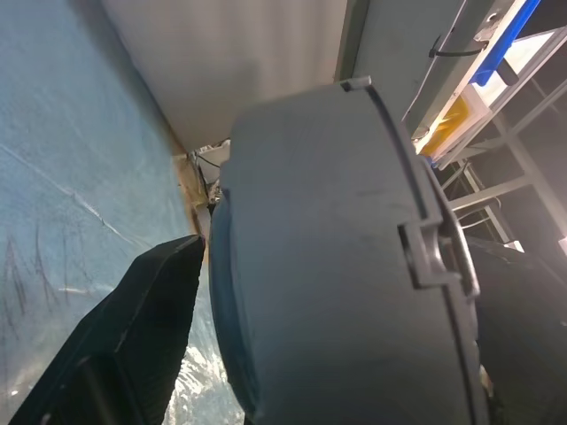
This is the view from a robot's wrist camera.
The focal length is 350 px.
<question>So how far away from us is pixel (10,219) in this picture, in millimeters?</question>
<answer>172 mm</answer>
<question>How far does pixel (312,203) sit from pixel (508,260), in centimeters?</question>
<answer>4.3 cm</answer>
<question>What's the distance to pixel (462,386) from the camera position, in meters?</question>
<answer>0.057 m</answer>
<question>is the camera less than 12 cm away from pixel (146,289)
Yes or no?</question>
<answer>yes</answer>
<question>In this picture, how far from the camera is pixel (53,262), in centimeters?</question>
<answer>19.5 cm</answer>
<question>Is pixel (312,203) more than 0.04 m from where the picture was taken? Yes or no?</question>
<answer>yes</answer>
